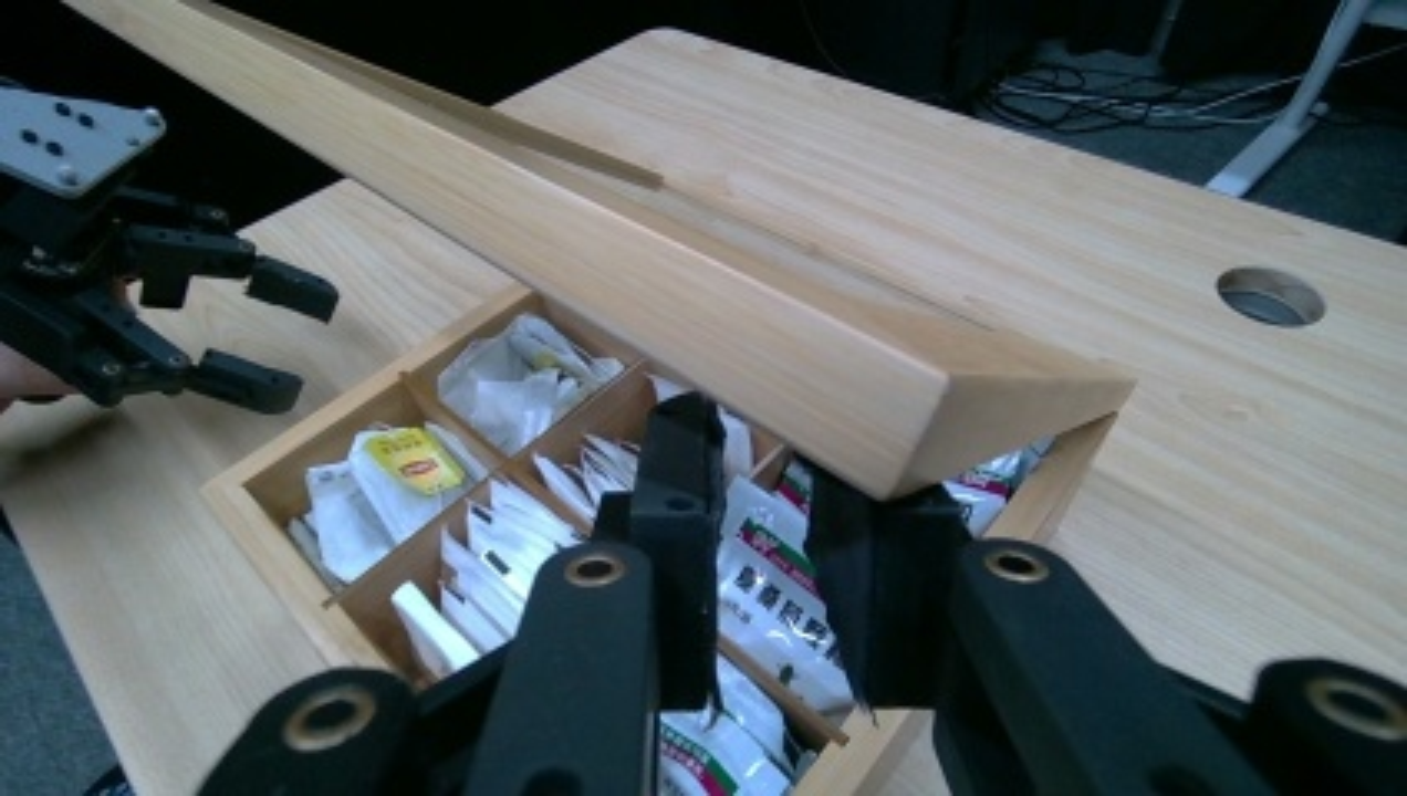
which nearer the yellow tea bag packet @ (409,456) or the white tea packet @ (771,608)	The white tea packet.
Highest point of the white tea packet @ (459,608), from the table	3 inches.
